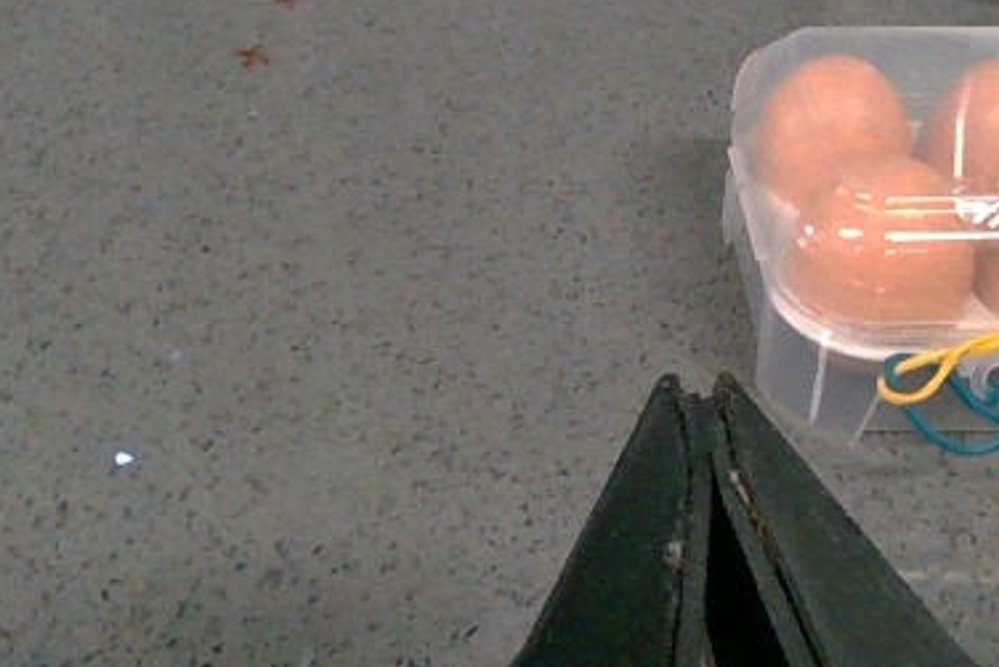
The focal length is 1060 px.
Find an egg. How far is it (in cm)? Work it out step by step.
Pixel: (832, 110)
Endpoints: (752, 156), (894, 90)
Size in pixels = sqrt((894 - 752)^2 + (156 - 90)^2) = 157 px
Actual size: about 3.9 cm
Depth = focal length * actual size / size in pixels = 1060 * 3.9 / 157 = 26.3 cm
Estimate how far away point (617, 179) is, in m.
0.335
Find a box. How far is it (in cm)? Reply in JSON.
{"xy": [939, 187], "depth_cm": 23.3}
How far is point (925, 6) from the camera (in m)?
0.460
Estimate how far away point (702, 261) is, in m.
0.302
